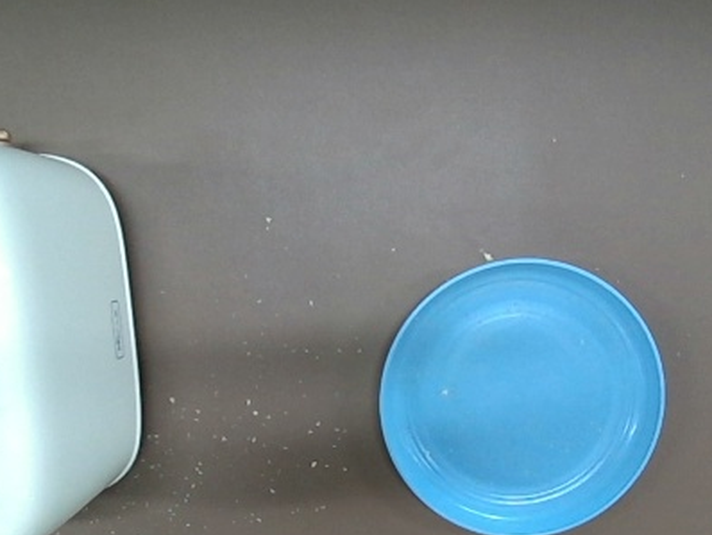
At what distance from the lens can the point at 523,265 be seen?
46.8 centimetres

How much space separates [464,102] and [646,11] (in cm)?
14.1

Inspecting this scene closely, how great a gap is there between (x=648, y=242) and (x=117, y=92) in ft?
1.255

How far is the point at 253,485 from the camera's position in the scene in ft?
1.630

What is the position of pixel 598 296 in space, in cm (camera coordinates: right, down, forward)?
(16.7, 2.0, 47.0)

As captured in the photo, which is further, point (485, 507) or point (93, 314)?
point (485, 507)

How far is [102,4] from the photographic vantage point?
48.7cm

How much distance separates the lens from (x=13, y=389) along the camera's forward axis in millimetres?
334

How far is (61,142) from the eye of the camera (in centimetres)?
49.0

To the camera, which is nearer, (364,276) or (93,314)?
(93,314)

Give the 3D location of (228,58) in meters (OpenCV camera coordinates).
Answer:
(-0.085, -0.140, 0.487)

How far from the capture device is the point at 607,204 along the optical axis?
48.7cm

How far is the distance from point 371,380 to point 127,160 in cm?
22.6

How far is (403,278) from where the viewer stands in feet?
1.610

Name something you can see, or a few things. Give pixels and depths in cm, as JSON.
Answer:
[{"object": "blue plate", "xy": [523, 398], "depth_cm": 48.4}, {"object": "white toaster", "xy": [33, 344], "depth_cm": 34.5}]

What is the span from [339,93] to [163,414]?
0.256m

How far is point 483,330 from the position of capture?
1.584 feet
